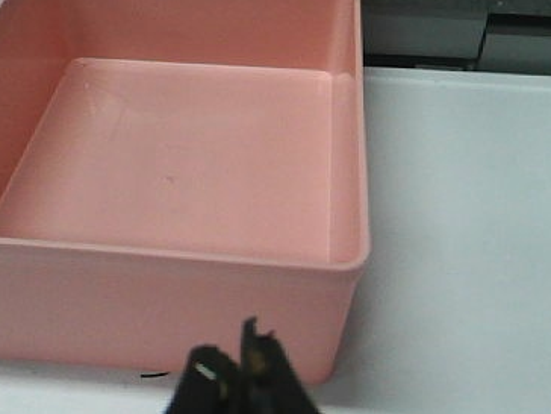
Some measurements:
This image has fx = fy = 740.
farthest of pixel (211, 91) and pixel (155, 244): Pixel (211, 91)
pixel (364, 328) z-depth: 0.425 m
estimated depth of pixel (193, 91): 0.583 m
